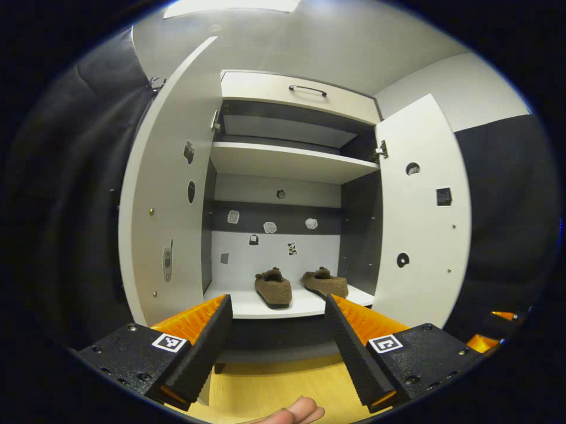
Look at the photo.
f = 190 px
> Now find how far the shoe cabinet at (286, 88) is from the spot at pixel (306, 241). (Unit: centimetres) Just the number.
58.6
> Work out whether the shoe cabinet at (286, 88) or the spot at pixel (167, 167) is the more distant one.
shoe cabinet at (286, 88)
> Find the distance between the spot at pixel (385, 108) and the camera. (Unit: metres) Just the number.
1.530
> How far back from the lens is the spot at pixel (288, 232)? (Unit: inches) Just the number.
26.0
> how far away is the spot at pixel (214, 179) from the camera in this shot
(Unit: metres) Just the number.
0.580
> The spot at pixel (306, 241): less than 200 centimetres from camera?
yes
